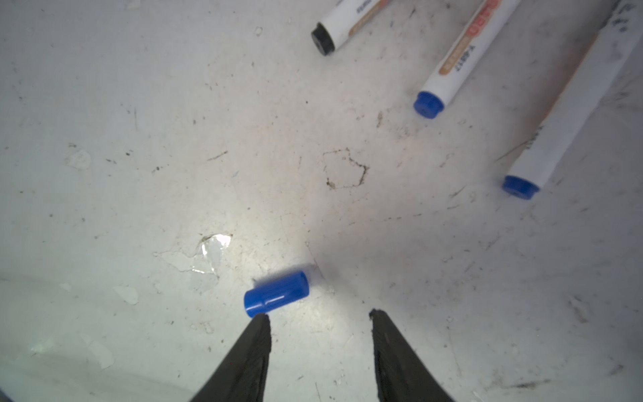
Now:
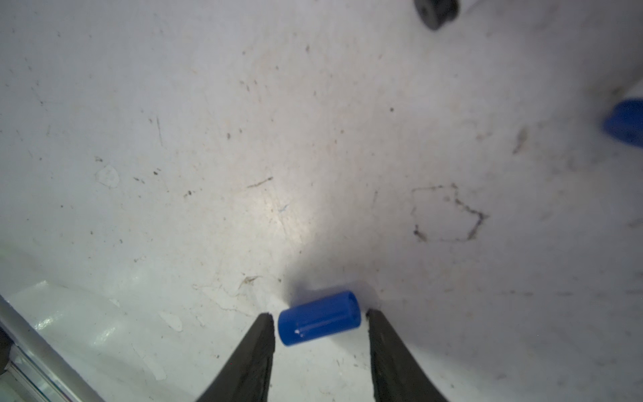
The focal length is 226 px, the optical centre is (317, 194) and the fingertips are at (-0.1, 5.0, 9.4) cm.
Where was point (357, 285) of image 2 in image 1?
[291, 229]
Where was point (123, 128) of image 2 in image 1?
[102, 118]
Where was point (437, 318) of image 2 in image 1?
[347, 247]
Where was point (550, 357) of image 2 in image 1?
[417, 263]
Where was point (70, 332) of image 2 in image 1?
[5, 336]
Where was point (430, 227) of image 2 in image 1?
[336, 178]
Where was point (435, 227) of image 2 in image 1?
[339, 178]
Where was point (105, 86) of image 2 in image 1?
[89, 85]
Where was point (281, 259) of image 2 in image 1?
[233, 216]
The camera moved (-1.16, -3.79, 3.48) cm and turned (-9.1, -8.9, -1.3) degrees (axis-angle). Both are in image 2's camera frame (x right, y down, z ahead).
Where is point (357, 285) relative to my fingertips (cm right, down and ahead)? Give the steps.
Match in image 1: (291, 229)
Lens distortion: small
Corrected for the turn = (291, 229) rotated by (9.1, 8.9, 1.3) degrees = (326, 192)
Parallax in y = 192 - 285 = -93 px
Pixels from centre = 192 - 194 = -2 px
Depth = (focal length × move down - pixels from centre × move ahead) / parallax = (226 × (-3.79) - (-2) × 3.48) / (-93) = (-856.54 - (-6.96)) / (-93) = -849.58 / (-93) = 9.1 cm
Right of the camera ≈ 1.6 cm
Down from the camera ≈ 3.5 cm
From the fingertips = (right, down, depth) - fingertips = (1.6, 3.5, 9.1) - (-0.1, 5.0, 9.4) = (1.7, -1.5, -0.3) cm
Between the fingers? maybe
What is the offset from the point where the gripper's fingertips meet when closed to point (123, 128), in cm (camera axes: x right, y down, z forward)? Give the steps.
Match in image 1: (102, 118)
Lens distortion: small
Corrected for the turn = (102, 118) rotated by (9.1, 8.9, 1.3) degrees = (152, 84)
Parallax in y = 84 - 128 = -44 px
Pixels from centre = 84 - 194 = -110 px
Depth = (focal length × move down - pixels from centre × move ahead) / parallax = (226 × (-3.79) - (-110) × 3.48) / (-44) = (-856.54 - (-382.8)) / (-44) = -473.74 / (-44) = 10.8 cm
Right of the camera ≈ -9.3 cm
Down from the camera ≈ -3.0 cm
From the fingertips = (right, down, depth) - fingertips = (-9.3, -3.0, 10.8) - (-0.1, 5.0, 9.4) = (-9.2, -8.0, 1.4) cm
Between the fingers? no
